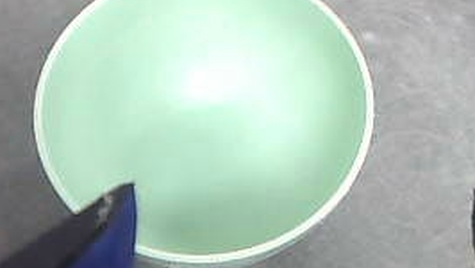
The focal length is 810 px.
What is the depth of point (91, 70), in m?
0.39
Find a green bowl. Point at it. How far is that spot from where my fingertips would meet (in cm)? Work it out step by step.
Where the fingertips would meet: at (307, 208), depth ≈ 13.3 cm
Green bowl: at (209, 86), depth ≈ 43.2 cm
Forward = object depth - fingertip depth = 43.2 - 13.3 = 29.9 cm
Right of the fingertips ≈ -5.3 cm
Down from the fingertips ≈ -0.4 cm
Total distance = √(forward² + right² + down²) = √(29.9² + (-5.3)² + (-0.4)²) = 30.4 cm
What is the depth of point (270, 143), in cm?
41.6
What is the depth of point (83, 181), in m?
0.36
